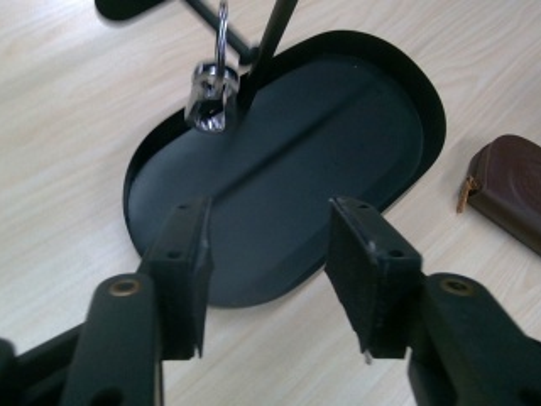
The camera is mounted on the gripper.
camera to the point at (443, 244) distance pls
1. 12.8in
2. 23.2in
1.
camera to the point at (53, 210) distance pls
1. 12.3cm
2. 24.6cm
2.
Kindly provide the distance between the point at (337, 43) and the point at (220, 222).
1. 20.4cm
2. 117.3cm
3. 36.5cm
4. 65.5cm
1.
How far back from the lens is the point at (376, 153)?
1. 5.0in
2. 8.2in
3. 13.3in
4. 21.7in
3.
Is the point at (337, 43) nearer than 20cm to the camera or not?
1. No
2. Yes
1.
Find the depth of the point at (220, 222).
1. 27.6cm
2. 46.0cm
1.
